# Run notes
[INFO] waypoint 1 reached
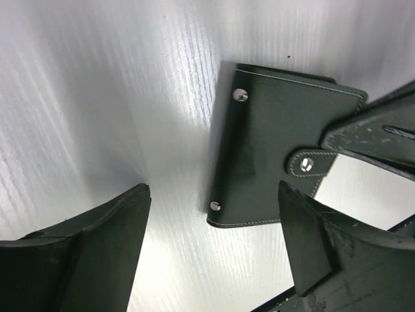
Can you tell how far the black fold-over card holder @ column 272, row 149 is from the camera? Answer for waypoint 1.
158 mm
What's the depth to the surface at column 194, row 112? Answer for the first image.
145 mm
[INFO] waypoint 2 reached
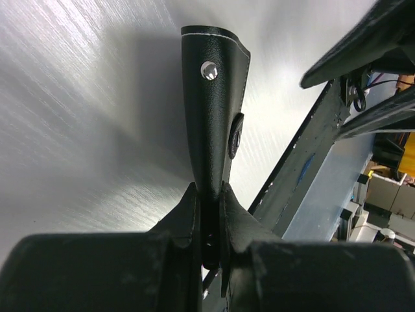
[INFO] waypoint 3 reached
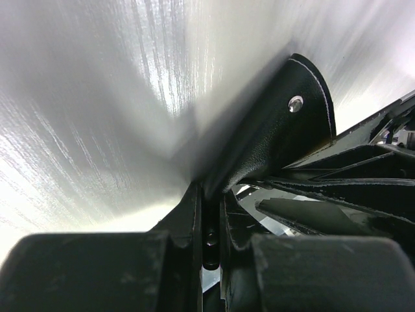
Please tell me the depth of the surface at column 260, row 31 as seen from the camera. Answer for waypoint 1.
143 mm
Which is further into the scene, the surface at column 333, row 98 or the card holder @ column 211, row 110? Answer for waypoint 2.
the surface at column 333, row 98
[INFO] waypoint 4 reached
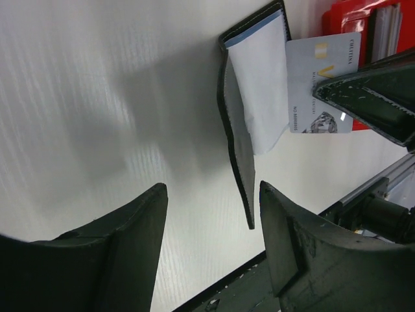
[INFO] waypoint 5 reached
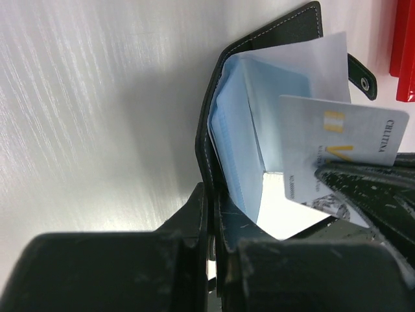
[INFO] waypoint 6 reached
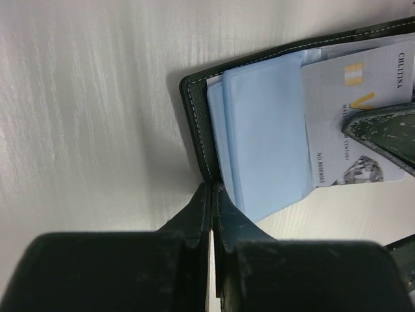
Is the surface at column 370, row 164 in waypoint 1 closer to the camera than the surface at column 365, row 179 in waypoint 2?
yes
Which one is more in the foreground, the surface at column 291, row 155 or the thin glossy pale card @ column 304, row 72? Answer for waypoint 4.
the thin glossy pale card @ column 304, row 72
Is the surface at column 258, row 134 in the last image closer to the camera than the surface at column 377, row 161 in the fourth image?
yes
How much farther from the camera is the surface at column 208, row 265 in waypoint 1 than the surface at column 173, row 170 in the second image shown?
45 mm
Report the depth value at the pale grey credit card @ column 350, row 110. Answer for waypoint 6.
143 mm
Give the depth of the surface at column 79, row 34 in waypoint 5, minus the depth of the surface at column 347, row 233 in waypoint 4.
36 mm
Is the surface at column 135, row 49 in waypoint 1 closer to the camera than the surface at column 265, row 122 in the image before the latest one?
yes
